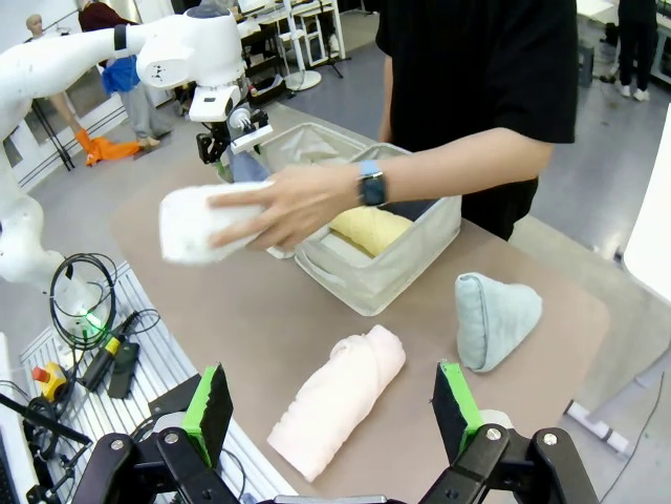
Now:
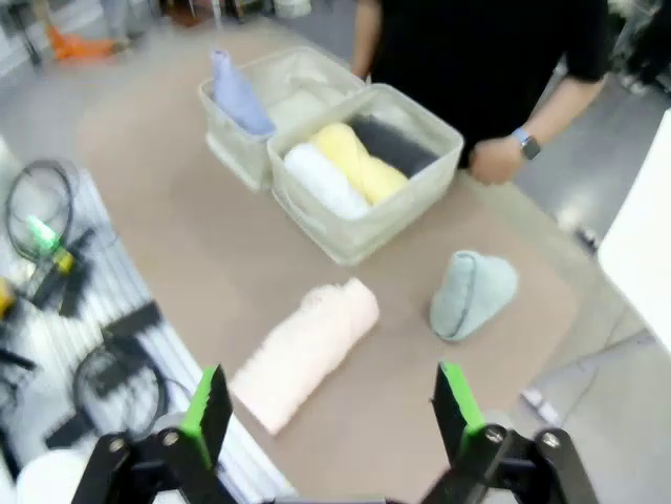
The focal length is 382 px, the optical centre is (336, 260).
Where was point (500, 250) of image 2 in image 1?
[521, 277]
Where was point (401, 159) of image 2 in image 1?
[408, 209]
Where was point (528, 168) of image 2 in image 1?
[555, 203]
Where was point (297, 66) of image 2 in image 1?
[305, 142]
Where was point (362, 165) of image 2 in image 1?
[370, 218]
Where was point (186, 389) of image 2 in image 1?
[231, 453]
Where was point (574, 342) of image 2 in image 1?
[630, 364]
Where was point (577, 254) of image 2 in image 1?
[618, 278]
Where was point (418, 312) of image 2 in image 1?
[446, 350]
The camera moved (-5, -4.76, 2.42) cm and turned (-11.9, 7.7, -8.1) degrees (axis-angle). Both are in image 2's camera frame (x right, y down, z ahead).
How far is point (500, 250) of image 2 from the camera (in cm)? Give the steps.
Match in image 1: (521, 277)
Lens distortion: too large to triangulate
Depth ≈ 67.1 cm
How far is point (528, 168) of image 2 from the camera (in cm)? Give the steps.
Match in image 1: (555, 203)
Lens distortion: too large to triangulate
Depth ≈ 201.0 cm
